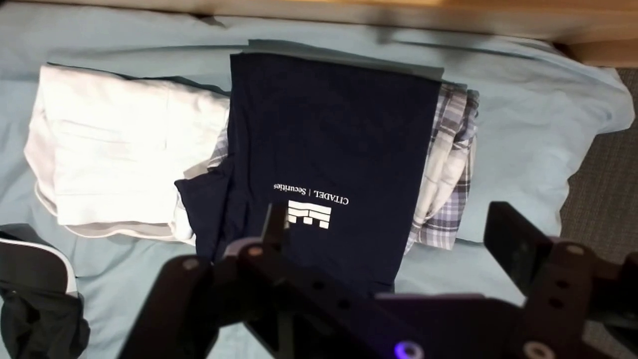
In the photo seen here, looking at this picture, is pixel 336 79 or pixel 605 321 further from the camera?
pixel 336 79

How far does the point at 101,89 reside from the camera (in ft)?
1.39

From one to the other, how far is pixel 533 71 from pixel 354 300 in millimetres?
382

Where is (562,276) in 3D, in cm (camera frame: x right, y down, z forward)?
(6.4, 2.5, 9.6)

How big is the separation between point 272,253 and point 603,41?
0.38m

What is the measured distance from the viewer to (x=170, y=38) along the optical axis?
0.40 meters

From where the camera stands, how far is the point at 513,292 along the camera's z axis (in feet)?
1.47

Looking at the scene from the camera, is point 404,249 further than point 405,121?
Yes

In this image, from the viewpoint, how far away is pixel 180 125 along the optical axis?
416 mm

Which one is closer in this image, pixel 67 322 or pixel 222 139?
pixel 222 139

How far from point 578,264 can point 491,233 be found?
4.8cm

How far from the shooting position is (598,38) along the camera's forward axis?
33.0 cm

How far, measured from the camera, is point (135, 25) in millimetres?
403

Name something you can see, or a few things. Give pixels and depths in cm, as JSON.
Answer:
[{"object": "printed navy shirt", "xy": [334, 129], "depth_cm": 37.3}]

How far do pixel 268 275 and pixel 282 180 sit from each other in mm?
296

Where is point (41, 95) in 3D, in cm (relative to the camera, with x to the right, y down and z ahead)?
(-33.5, -10.2, 44.1)

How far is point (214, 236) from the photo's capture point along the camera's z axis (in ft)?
1.39

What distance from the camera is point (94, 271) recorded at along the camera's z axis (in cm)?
55.8
